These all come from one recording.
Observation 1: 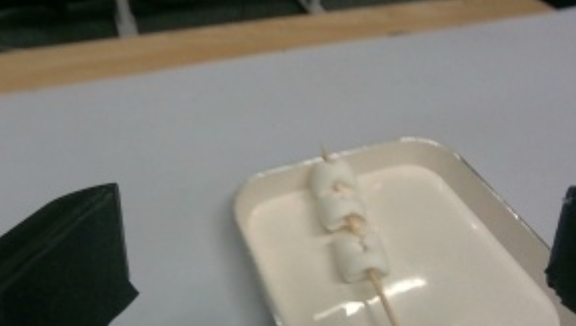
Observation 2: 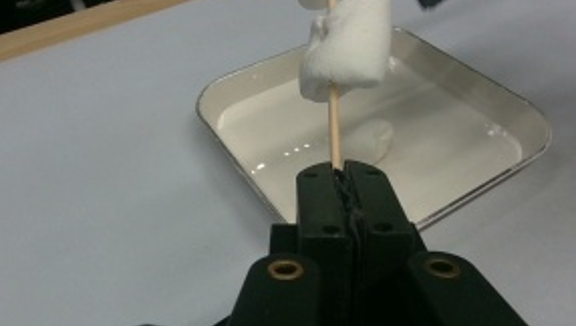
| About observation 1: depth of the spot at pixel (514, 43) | 434 millimeters |
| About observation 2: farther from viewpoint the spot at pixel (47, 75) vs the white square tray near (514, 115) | the spot at pixel (47, 75) |
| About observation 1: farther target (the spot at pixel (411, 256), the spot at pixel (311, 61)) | the spot at pixel (311, 61) |
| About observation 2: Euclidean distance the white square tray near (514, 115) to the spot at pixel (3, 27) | 1721 millimeters |
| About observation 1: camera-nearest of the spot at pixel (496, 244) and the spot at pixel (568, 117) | the spot at pixel (496, 244) |
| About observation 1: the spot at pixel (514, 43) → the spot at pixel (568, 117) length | 119 millimeters |
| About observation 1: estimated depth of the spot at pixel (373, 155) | 280 millimeters |
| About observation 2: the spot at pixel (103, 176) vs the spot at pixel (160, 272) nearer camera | the spot at pixel (160, 272) |
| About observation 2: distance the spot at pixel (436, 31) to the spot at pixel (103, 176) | 250 millimeters |
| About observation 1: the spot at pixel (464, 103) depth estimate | 352 millimeters |
